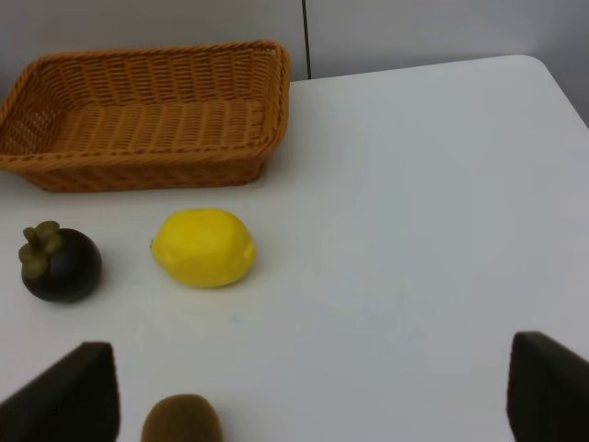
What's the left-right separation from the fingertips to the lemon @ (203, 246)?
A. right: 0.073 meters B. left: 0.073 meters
B.
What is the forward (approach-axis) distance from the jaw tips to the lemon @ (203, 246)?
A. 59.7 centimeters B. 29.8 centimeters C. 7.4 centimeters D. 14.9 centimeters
B.
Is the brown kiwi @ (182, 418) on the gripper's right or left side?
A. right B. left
B.
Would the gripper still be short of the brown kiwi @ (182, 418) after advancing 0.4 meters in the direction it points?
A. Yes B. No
B.
